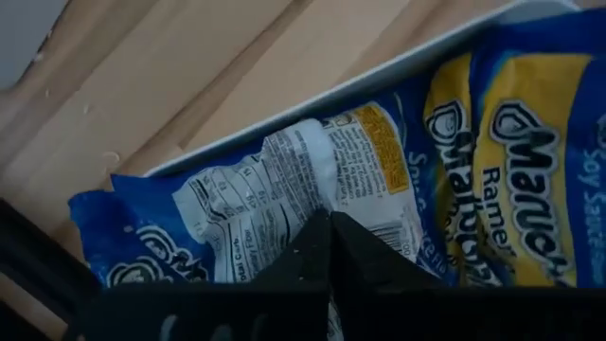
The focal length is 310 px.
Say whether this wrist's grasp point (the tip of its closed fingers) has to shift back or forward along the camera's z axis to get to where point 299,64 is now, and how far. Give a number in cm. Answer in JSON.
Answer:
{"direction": "forward", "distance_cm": 7.8}

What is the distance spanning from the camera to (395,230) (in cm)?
11.2

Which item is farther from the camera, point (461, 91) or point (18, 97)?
point (18, 97)

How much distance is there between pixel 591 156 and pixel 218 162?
4.81 inches

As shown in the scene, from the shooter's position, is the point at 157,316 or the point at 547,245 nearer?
the point at 157,316

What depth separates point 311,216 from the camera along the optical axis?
0.104 m

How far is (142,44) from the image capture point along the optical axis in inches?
7.21

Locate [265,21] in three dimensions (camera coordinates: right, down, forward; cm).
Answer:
(-2.4, -9.2, 18.4)

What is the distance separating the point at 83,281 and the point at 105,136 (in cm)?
9.2

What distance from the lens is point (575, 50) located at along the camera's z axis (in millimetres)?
99

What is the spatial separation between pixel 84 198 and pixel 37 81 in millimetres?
136

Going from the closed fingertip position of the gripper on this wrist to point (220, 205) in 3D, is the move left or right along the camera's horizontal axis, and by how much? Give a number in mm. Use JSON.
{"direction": "left", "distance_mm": 39}

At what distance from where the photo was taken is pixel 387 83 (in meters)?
0.127

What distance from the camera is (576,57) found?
3.79 inches

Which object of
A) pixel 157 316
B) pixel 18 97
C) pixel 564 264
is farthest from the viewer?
pixel 18 97

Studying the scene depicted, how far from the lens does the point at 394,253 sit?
0.239 feet

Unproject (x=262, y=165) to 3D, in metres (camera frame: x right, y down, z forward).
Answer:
(-0.015, -0.003, 0.106)

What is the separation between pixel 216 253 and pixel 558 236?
4.51 inches

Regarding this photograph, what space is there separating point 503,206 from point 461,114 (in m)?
0.037

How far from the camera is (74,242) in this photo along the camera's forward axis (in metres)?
0.194

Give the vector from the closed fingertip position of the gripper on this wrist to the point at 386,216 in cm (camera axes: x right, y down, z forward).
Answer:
(1.9, -0.4, 0.2)

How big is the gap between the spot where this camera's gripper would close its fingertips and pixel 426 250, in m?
0.041

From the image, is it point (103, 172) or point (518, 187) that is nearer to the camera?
point (518, 187)

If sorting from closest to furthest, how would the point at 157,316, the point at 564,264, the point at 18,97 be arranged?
the point at 157,316 < the point at 564,264 < the point at 18,97

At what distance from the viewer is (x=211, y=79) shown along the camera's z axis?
18.7 centimetres

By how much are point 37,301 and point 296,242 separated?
20.1cm

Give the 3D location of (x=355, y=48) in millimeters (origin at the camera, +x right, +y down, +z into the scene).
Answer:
(31, -77, 187)
